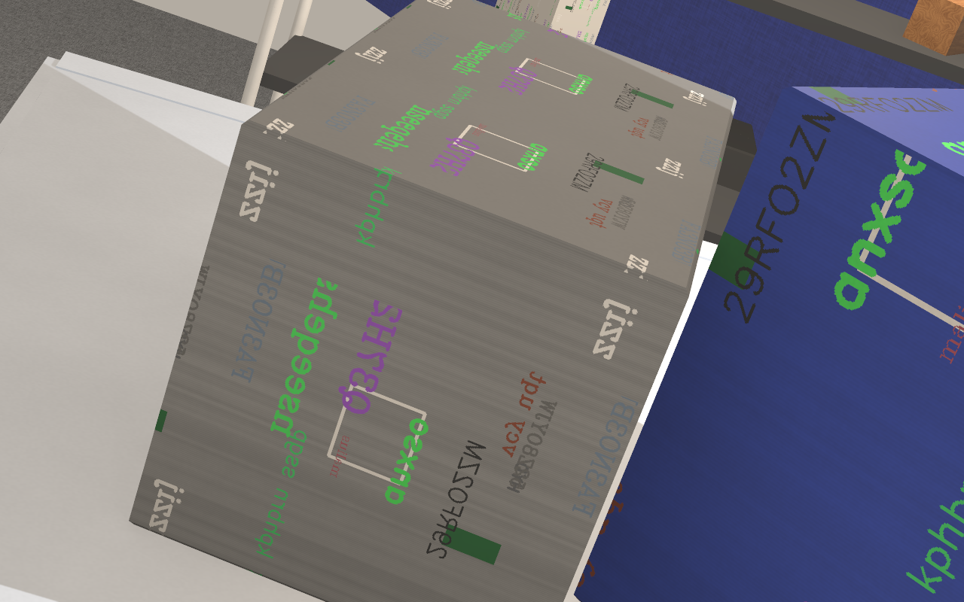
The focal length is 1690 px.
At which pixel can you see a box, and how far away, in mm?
(434, 311), 245 mm

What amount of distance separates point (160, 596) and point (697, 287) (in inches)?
9.10

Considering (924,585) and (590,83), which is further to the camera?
(590,83)

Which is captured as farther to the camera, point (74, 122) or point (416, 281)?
point (74, 122)

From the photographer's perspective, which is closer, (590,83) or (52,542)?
(52,542)

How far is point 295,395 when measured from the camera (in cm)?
25.4

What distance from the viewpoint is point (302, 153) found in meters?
0.241

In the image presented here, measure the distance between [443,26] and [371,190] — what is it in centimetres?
9.3

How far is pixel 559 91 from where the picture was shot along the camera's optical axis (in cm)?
31.1

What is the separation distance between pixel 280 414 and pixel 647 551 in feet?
0.220

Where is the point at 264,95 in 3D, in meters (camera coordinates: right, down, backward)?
(-0.567, -0.537, -4.402)

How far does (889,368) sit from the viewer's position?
24.7 cm

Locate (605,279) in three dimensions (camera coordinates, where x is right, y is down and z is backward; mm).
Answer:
(17, -3, -239)

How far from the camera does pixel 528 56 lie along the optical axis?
327 mm

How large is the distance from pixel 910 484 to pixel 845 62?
4.053 m

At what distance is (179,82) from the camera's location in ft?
14.027

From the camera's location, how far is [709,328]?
0.877 feet

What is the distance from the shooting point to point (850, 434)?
9.94 inches
